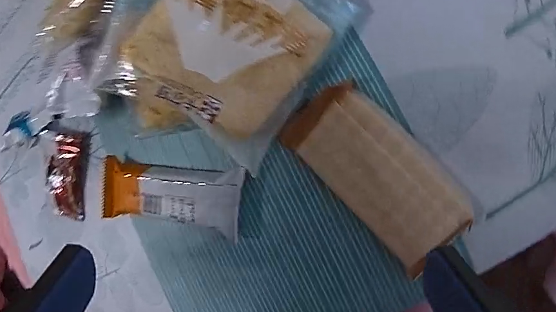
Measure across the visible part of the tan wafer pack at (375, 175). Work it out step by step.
True size ≈ 5.7 cm
Edge pixels: (346, 205), (413, 139)
Apparent size = √((413 − 346)² + (205 − 139)²) = 94 px
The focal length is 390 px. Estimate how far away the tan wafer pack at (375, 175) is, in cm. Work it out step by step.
Distance = focal length × true size ÷ apparent size = 390 × 5.7 ÷ 94 = 23.6 cm
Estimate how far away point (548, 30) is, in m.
0.198
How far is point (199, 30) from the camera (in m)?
0.218
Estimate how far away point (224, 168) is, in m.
0.281
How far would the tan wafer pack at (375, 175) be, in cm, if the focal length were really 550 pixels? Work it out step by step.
Distance = focal length × true size ÷ apparent size = 550 × 5.7 ÷ 94 = 33.4 cm
